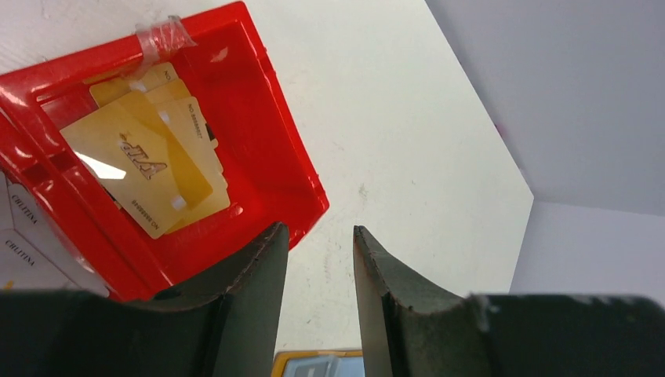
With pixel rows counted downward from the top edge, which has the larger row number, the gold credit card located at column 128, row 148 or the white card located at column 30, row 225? the white card
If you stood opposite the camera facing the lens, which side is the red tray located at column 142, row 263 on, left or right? right
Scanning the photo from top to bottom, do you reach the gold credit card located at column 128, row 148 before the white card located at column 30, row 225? yes
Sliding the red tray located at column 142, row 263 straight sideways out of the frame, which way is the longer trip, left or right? right
